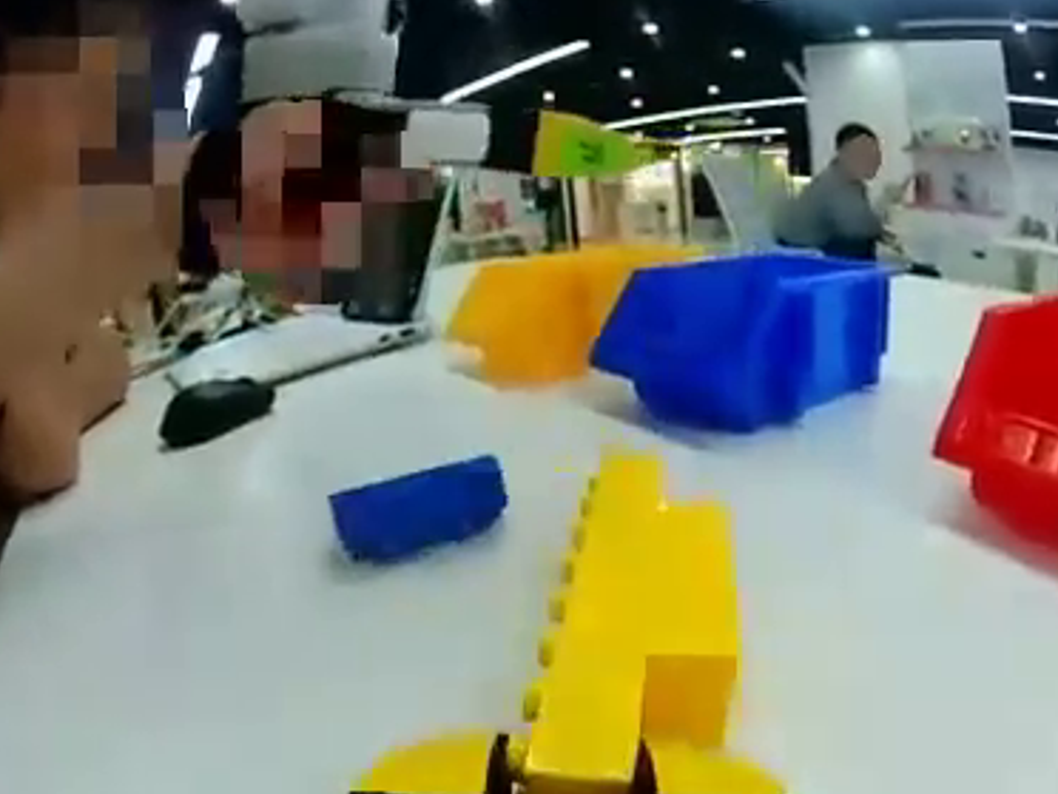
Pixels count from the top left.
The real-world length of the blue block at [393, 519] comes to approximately 65 millimetres.
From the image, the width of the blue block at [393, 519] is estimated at 28 millimetres.
